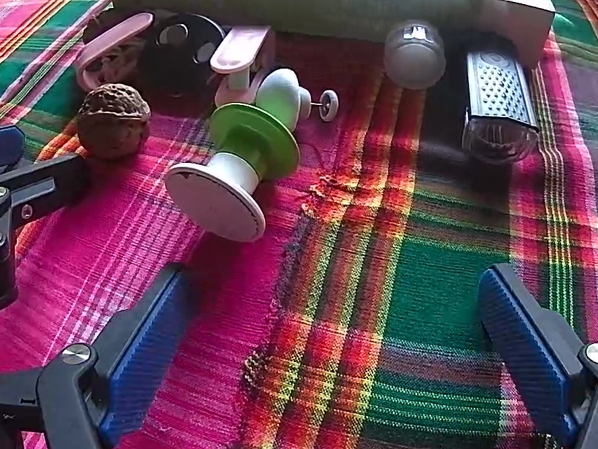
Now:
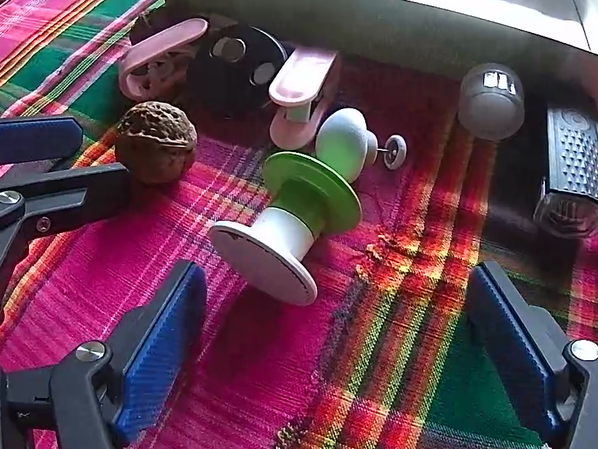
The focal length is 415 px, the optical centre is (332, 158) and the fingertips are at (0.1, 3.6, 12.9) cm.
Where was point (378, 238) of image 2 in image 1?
[319, 179]
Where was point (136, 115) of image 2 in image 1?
[94, 96]
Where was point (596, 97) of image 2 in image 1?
[514, 39]
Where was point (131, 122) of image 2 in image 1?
[90, 103]
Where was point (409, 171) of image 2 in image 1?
[344, 121]
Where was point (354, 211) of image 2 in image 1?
[293, 150]
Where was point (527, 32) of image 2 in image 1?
out of view
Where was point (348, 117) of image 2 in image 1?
[282, 75]
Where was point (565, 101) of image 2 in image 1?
[484, 46]
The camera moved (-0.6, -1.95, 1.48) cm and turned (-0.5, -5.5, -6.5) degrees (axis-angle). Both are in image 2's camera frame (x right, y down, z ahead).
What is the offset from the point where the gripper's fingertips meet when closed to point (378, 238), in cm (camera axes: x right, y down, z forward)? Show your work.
In image 1: (319, 179)
Lens distortion: small
With the camera's turn undone = (319, 179) rotated by (0.5, 5.5, 6.5) degrees = (357, 176)
Disparity in y = 176 - 238 = -62 px
Pixels from centre = 176 - 158 = 18 px
Depth = (focal length × move down - pixels from centre × move ahead) / disparity = (415 × (-1.95) - 18 × 1.48) / (-62) = (-809.25 - 26.64) / (-62) = -835.89 / (-62) = 13.5 cm
Right of the camera = (x - centre x) × depth / focal length = (378 - 332) × 13.5 / 415 = 1.5 cm
Down from the camera = (y - centre y) × depth / focal length = (238 - 158) × 13.5 / 415 = 2.6 cm
Offset = (right, down, depth) - fingertips = (1.5, 2.6, 13.5) - (0.1, 3.6, 12.9) = (1.4, -1.0, 0.6) cm
Is that point where the fingertips would close? maybe
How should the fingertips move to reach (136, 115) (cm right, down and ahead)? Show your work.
In image 1: (94, 96)
Lens distortion: too large to triangulate
Depth by eye ≈ 13.5 cm
Right of the camera ≈ -7.0 cm
Down from the camera ≈ -1.5 cm
Offset = (right, down, depth) - fingertips = (-7.0, -1.5, 13.5) - (0.1, 3.6, 12.9) = (-7.1, -5.1, 0.6) cm
Is that point where the fingertips would close? no
